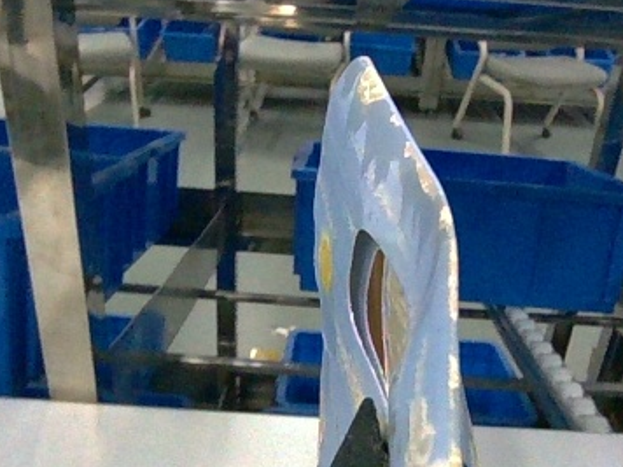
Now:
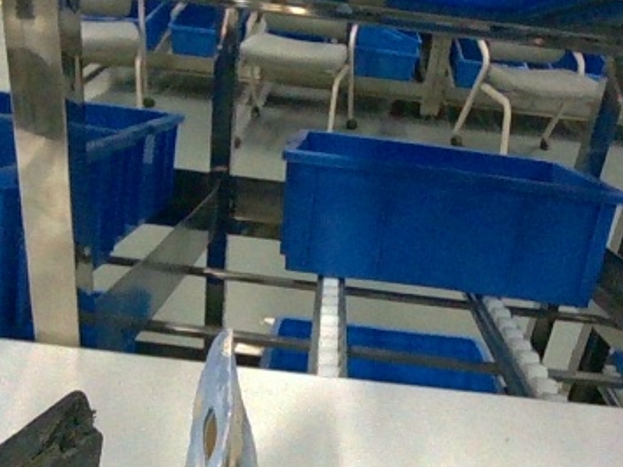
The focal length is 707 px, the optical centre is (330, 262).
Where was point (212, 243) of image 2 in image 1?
[221, 263]
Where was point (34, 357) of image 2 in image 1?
[49, 419]
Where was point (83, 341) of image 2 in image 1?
[100, 394]
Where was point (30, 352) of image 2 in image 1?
[45, 413]
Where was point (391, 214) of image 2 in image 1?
hidden
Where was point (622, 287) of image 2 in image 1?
out of view
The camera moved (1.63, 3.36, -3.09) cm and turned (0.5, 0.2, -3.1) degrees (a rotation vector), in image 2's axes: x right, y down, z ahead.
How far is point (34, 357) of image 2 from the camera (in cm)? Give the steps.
Match in image 1: (49, 419)
Lens distortion: small
Corrected for the turn = (49, 419) rotated by (-0.5, -0.2, 3.1) degrees = (37, 410)
Shift in y = 410 − 357 = 53 px
Pixels from centre = 410 − 262 = 148 px
Depth = (focal length × move down − pixels from centre × move ahead) / shift = (707 × 3.36 − 148 × (-3.09)) / 53 = (2375.52 − (-457.32)) / 53 = 2832.84 / 53 = 53.4 cm
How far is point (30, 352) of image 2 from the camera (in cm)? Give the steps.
Match in image 1: (45, 413)
Lens distortion: small
Corrected for the turn = (45, 413) rotated by (-0.5, -0.2, 3.1) degrees = (34, 404)
Shift in y = 404 − 352 = 52 px
Pixels from centre = 404 − 262 = 142 px
Depth = (focal length × move down − pixels from centre × move ahead) / shift = (707 × 3.36 − 142 × (-3.09)) / 52 = (2375.52 − (-438.78)) / 52 = 2814.3 / 52 = 54.1 cm
